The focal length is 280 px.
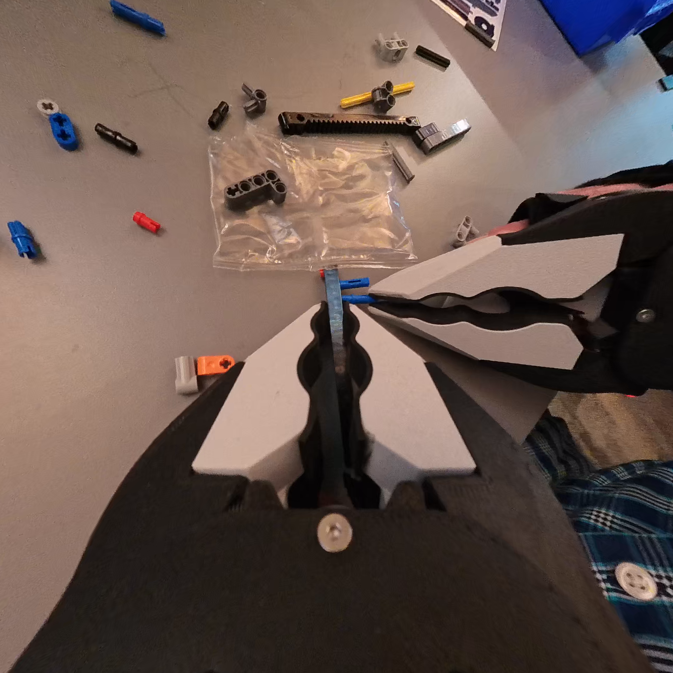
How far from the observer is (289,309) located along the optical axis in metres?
0.148

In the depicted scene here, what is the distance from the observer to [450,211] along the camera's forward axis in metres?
0.203

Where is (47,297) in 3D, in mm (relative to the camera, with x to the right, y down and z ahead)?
(-117, -16, 115)

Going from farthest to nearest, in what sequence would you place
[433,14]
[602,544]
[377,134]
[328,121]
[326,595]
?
[433,14] > [377,134] > [328,121] > [602,544] > [326,595]

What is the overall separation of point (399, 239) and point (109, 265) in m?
0.155

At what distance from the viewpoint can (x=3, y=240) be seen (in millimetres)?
114

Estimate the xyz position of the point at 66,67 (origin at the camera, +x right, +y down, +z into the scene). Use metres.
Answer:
(-0.129, -0.129, 0.135)

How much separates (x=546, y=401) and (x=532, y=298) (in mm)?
91

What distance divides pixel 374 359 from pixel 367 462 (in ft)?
0.113

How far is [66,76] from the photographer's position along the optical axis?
134 millimetres

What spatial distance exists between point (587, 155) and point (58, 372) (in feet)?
1.472

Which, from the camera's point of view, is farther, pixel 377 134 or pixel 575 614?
pixel 377 134

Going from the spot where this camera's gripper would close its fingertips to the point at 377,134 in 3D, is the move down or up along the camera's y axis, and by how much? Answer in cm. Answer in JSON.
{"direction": "up", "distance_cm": 12.4}

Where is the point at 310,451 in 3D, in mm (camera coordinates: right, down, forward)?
(-7, 31, 76)

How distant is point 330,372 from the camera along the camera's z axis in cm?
14.8

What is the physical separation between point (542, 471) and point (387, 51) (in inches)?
13.12

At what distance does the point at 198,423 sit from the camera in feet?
0.241

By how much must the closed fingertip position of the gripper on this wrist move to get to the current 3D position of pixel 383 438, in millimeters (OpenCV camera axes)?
(11, 41, -82)

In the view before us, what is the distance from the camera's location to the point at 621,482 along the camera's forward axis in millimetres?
153

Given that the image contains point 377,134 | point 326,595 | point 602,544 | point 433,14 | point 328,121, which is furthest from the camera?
point 433,14

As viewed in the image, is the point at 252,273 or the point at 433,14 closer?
the point at 252,273

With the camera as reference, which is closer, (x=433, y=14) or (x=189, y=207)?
(x=189, y=207)

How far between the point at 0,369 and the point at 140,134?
12.2 centimetres

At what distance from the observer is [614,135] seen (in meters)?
0.316

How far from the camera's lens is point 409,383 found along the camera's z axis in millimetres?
86

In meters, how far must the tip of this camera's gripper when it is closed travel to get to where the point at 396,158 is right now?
0.120

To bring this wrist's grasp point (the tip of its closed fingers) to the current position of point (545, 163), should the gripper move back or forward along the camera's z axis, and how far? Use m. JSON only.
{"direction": "forward", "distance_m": 0.106}
